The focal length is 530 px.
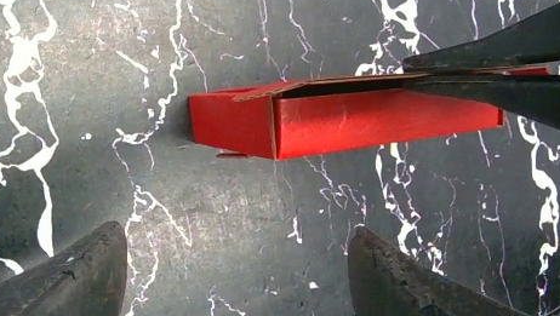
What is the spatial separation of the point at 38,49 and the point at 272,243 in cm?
15.3

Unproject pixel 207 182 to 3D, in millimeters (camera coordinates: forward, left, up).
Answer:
(268, 37, -13)

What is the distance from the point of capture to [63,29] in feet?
0.751

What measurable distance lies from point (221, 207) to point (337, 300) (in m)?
0.096

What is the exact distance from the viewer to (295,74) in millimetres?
291

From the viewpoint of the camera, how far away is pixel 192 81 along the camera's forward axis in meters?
0.260

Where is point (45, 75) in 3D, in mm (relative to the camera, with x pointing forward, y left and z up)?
(226, 104, 37)

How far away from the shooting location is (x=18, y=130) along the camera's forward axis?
8.70 inches

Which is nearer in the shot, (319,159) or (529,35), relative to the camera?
(529,35)

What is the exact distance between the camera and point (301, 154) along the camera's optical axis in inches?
7.98

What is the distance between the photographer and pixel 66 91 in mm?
230

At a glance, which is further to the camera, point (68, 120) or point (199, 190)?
point (199, 190)

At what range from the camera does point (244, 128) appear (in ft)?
0.695

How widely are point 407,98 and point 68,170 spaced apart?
0.152 metres

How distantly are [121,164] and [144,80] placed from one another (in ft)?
0.136

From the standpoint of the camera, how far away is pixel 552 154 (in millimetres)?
408

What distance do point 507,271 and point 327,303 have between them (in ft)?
0.519

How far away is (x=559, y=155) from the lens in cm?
41.3

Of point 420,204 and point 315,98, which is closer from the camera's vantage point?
point 315,98

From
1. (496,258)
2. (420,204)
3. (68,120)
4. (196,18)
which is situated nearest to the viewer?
(68,120)

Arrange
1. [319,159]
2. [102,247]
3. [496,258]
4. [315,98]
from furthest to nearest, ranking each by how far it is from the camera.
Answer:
[496,258] → [319,159] → [315,98] → [102,247]

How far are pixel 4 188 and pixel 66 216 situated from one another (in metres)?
0.029

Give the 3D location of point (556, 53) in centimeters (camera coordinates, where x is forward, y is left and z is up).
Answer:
(15.6, -7.9, 3.0)
